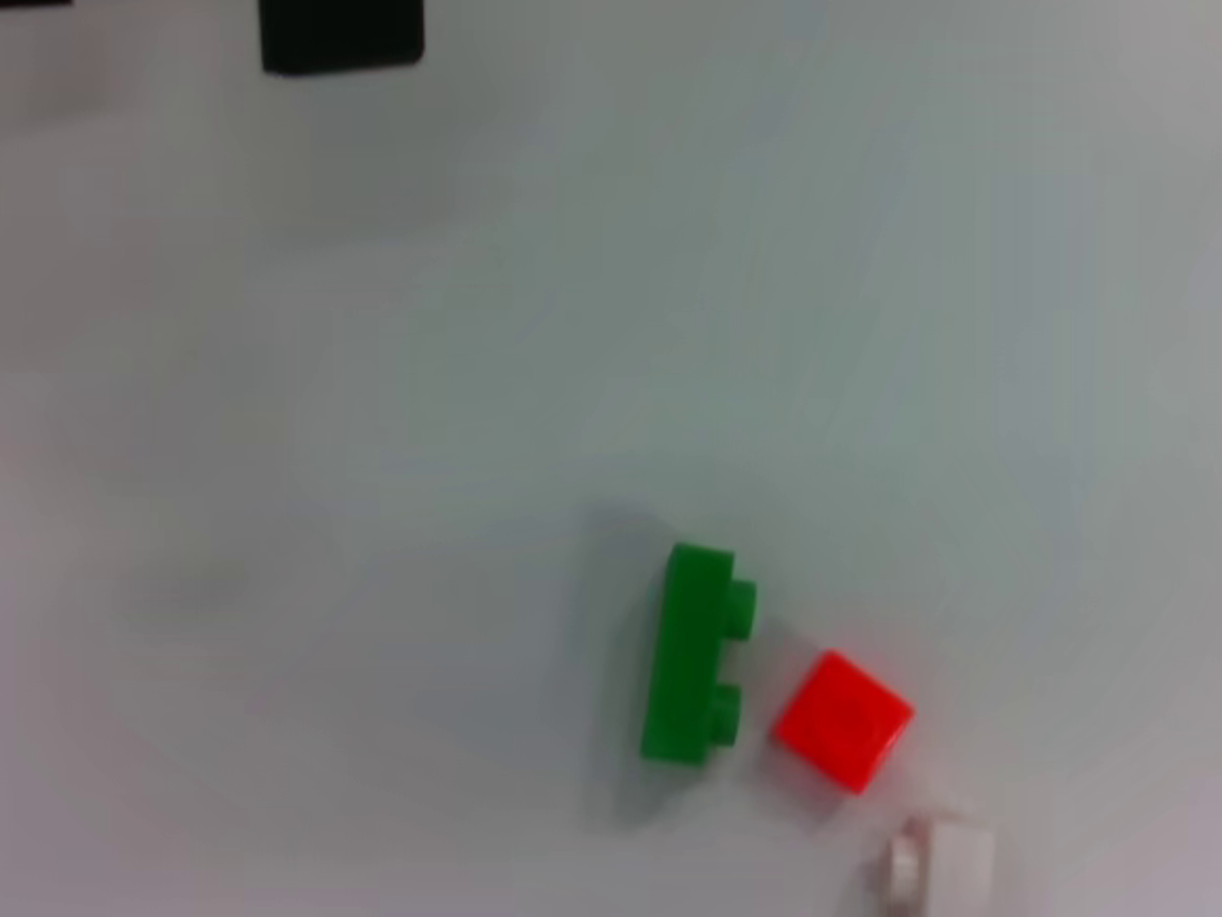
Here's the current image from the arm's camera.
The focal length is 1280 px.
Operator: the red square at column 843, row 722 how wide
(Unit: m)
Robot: 0.015
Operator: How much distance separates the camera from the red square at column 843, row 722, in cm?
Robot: 19.2
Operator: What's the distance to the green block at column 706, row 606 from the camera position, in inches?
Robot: 7.5
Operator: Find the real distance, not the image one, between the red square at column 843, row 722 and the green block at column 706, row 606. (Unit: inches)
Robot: 1.1
